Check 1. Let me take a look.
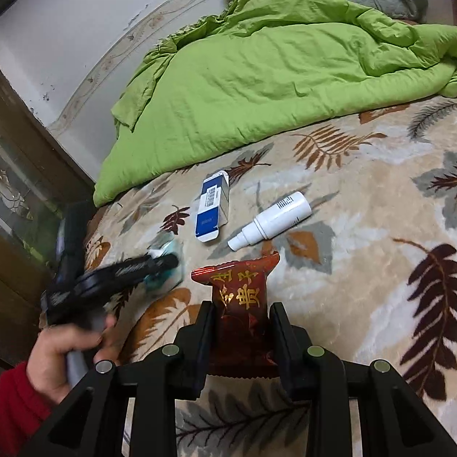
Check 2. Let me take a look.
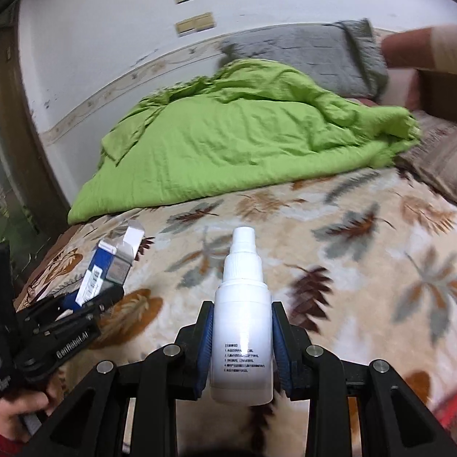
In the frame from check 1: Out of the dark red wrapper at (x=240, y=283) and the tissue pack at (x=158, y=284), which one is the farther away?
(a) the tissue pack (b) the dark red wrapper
(a)
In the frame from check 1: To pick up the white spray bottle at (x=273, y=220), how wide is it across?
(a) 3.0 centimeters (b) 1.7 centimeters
(a)
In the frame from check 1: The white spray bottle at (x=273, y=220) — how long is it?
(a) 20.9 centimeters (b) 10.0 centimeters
(b)
